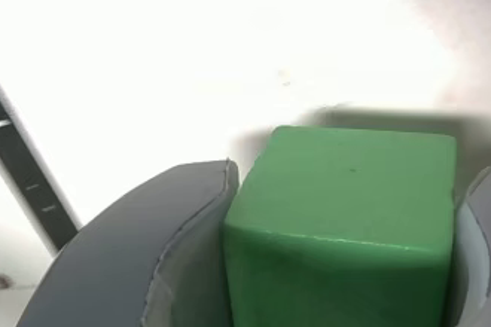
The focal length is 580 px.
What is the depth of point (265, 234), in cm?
10.0
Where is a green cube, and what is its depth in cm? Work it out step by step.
Location: (342, 251)
Endpoints: (224, 254), (451, 264)
Span in pixels = sqrt((451 - 224)^2 + (264 - 254)^2) = 227 px
Actual span ≈ 3.8 cm
Distance from the camera = focal length * actual span / span in pixels = 580 * 3.8 / 227 = 9.7 cm
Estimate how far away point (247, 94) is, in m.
0.154
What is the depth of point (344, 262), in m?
0.098
